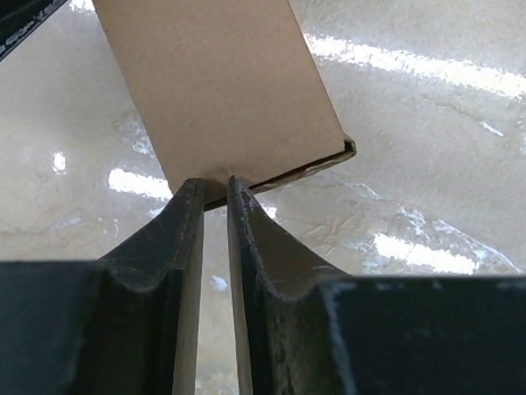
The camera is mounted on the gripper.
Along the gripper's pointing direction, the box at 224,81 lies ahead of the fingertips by 1.0 in.
